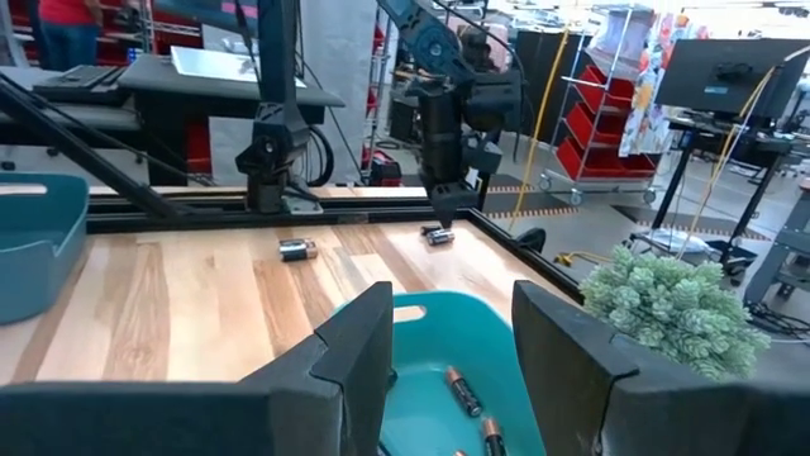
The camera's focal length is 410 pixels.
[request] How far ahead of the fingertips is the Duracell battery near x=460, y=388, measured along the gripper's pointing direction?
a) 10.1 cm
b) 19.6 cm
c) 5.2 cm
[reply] b
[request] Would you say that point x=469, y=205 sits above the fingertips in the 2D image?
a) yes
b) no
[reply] a
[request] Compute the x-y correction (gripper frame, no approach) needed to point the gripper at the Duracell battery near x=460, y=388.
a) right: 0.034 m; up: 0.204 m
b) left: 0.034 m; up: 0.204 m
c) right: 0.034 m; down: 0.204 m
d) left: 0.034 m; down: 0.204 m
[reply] c
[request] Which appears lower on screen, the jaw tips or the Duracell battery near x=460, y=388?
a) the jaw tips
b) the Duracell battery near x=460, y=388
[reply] b
